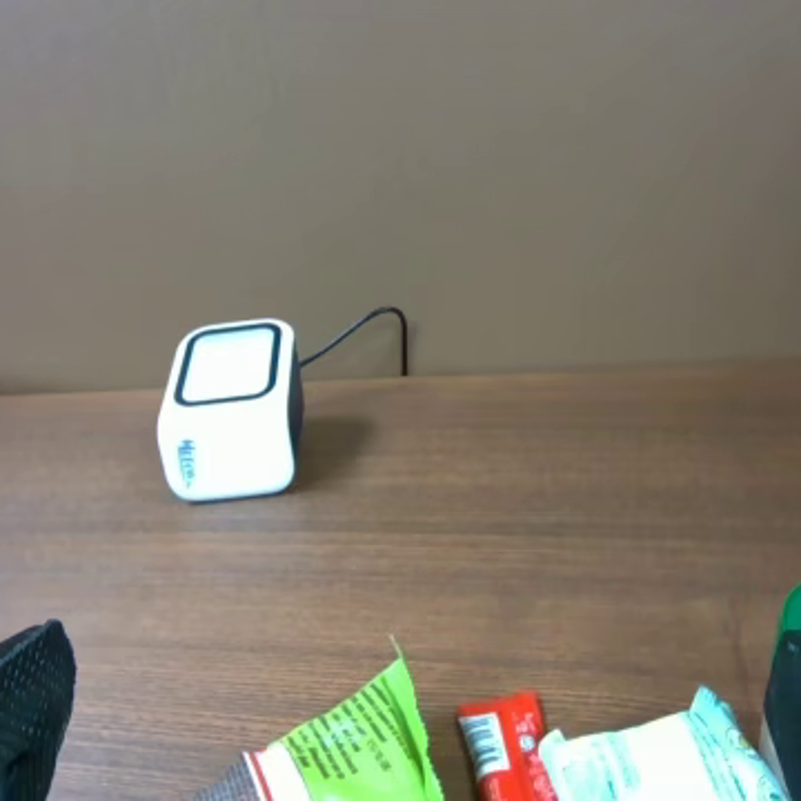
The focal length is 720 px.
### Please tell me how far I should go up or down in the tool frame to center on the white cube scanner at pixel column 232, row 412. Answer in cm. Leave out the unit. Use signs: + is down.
13.7

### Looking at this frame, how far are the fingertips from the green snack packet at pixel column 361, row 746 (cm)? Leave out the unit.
19.9

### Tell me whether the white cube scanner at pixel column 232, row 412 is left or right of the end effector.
left

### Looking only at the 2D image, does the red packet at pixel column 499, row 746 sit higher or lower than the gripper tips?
lower

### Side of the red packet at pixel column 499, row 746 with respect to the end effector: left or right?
right

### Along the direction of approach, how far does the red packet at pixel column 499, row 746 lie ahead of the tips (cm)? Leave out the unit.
13.3

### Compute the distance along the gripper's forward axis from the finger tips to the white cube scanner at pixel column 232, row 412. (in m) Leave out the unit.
0.361

